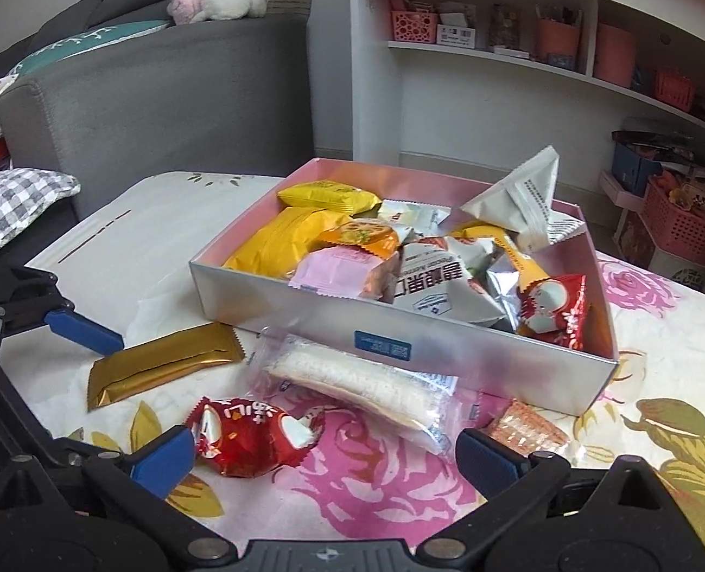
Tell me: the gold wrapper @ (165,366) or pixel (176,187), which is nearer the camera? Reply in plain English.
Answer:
The gold wrapper @ (165,366) is nearer the lens.
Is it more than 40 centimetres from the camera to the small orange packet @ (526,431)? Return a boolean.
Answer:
False
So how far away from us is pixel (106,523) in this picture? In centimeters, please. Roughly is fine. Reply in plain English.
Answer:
Around 5 centimetres.
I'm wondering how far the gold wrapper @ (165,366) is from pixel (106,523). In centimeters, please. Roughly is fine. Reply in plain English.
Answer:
Somewhere around 19 centimetres.
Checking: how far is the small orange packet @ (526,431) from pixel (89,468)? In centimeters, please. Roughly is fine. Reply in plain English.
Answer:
Somewhere around 18 centimetres.
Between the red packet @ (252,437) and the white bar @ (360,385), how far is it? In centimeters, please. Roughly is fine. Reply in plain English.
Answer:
It's about 6 centimetres.
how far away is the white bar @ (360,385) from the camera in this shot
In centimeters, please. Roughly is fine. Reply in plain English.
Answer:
I'd estimate 19 centimetres.
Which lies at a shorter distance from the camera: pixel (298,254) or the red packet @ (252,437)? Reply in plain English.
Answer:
That would be the red packet @ (252,437).
